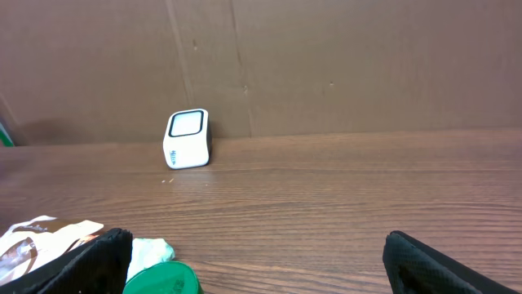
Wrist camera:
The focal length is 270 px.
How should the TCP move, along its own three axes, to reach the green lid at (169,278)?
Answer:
left 7.2 cm, down 11.1 cm, forward 7.4 cm
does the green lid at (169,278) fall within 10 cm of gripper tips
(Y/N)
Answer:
N
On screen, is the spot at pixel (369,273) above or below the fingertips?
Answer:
below
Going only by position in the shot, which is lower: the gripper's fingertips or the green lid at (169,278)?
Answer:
the green lid at (169,278)
